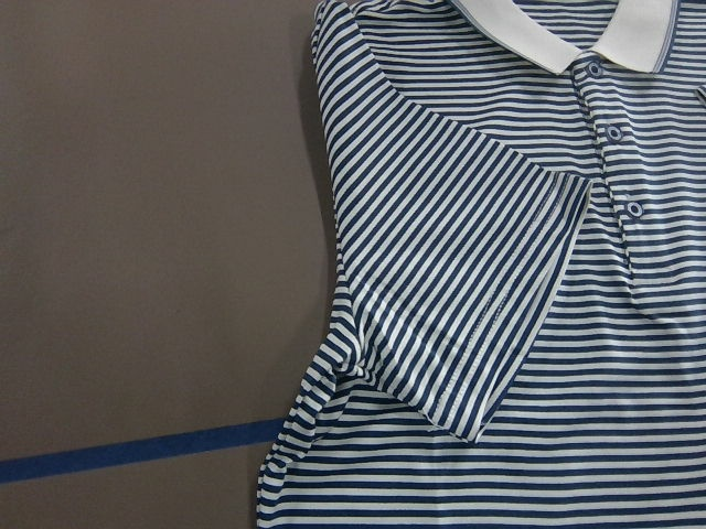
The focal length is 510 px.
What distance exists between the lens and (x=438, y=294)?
0.890 ft

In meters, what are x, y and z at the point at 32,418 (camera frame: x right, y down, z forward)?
(-0.152, 0.071, 0.242)

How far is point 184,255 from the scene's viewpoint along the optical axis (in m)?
0.274

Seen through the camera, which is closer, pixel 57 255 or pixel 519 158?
pixel 57 255

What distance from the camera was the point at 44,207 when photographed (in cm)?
27.6

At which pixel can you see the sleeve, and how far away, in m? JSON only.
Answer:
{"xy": [463, 276], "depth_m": 0.277}

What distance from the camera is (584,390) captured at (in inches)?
10.51

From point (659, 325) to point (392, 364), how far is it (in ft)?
0.506

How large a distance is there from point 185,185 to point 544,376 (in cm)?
22.0

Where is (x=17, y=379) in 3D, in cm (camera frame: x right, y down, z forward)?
(-16.2, 5.4, 24.7)

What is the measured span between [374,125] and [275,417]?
0.561ft

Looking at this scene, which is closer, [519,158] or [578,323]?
[578,323]

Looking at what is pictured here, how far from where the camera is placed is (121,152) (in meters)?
0.290

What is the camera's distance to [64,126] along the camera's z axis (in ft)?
0.959

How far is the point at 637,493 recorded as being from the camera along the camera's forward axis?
0.253 m

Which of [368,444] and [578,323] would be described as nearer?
[368,444]

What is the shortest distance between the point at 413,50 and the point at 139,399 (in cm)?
26.2

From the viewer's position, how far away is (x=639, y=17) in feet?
1.175
